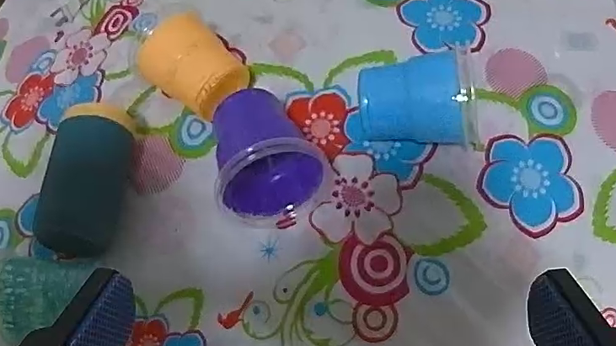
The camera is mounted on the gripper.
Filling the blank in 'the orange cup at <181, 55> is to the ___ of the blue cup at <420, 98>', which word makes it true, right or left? left
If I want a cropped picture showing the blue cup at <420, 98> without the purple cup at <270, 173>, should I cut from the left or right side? left
